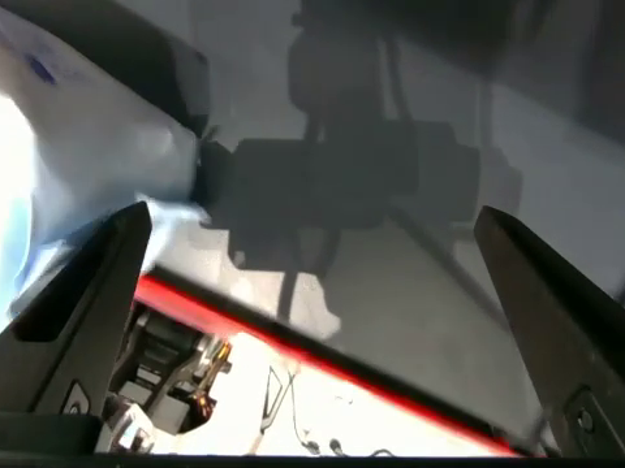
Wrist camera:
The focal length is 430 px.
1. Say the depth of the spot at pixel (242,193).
Close to 18.8 centimeters.
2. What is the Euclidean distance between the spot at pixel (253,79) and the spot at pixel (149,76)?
I'd say 4.5 centimeters.
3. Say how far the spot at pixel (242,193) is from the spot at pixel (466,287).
It comes to 10.7 centimeters.
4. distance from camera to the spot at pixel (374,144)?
18.4 centimeters.
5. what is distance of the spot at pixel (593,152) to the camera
18.5 centimeters or so.
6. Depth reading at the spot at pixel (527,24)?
Somewhere near 17.6 centimeters.
